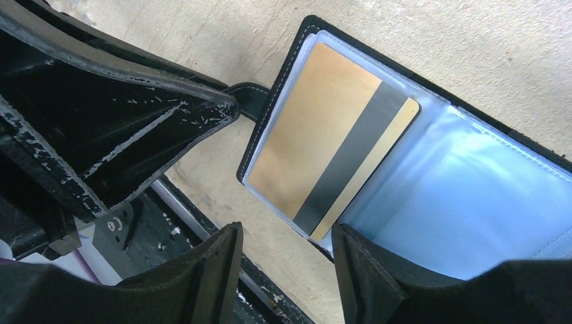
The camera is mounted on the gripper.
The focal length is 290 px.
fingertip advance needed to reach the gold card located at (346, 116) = 0.026 meters
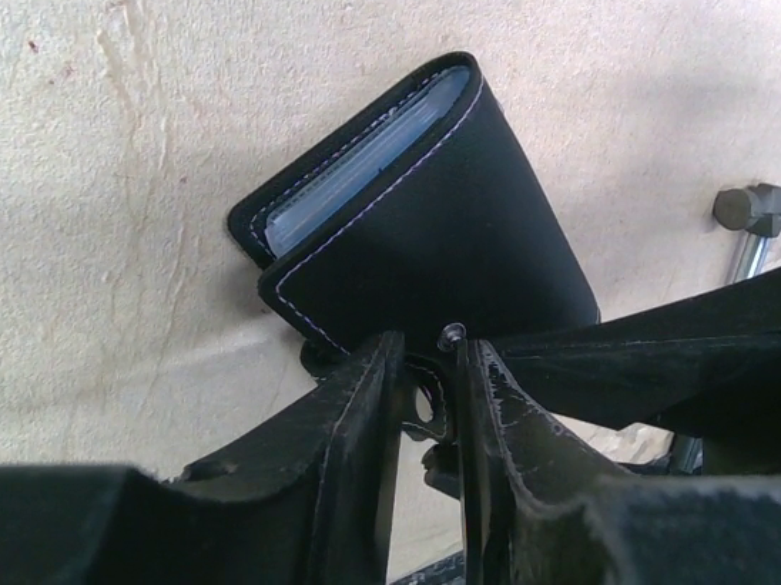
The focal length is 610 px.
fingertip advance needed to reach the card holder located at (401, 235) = 0.020 meters
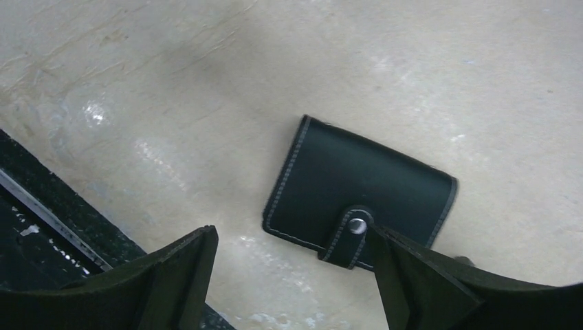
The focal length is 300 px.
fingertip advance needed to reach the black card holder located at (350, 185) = 0.033 meters
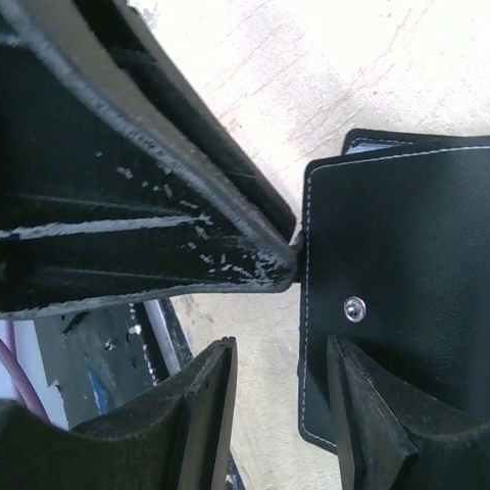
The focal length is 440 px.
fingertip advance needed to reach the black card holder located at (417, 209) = 0.019 meters
